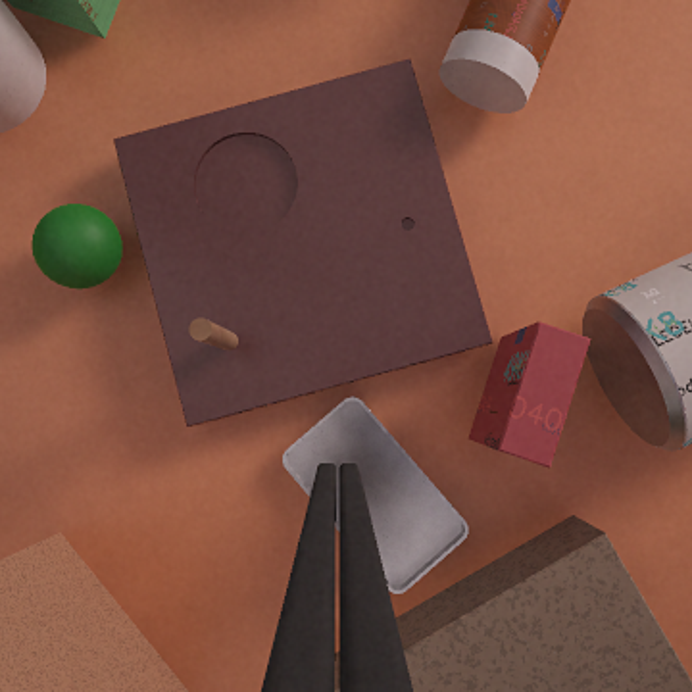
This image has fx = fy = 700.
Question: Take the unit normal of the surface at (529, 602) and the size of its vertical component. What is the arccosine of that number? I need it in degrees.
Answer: 0

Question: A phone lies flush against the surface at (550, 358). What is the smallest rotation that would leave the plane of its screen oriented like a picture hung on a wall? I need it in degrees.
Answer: 90

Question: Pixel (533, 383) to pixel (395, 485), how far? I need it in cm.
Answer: 10

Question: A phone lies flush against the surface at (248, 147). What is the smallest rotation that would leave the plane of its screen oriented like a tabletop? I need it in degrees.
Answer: 0

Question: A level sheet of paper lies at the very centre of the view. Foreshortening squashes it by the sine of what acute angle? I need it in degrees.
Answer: 86

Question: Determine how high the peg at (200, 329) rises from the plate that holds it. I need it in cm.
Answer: 6

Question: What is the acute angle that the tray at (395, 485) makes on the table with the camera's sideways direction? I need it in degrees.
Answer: 49

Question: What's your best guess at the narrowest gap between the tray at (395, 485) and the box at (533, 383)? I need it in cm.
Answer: 3

